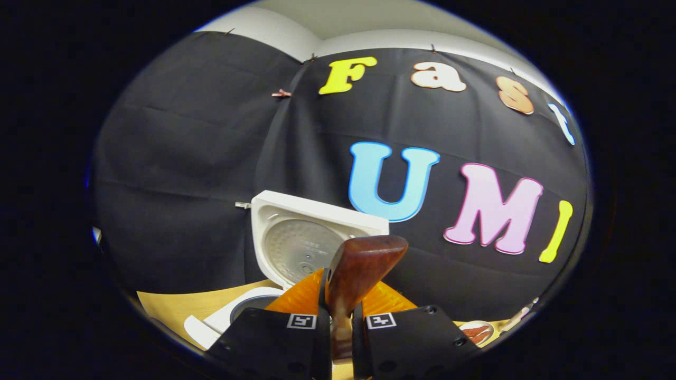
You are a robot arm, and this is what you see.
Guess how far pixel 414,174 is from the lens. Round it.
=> Pixel 414,174 sits about 54 centimetres away.
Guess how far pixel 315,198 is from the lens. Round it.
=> Pixel 315,198 sits about 71 centimetres away.
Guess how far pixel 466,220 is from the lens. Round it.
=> Pixel 466,220 sits about 43 centimetres away.
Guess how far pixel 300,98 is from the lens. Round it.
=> Pixel 300,98 sits about 78 centimetres away.
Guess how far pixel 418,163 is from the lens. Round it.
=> Pixel 418,163 sits about 54 centimetres away.
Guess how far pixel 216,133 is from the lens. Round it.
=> Pixel 216,133 sits about 72 centimetres away.
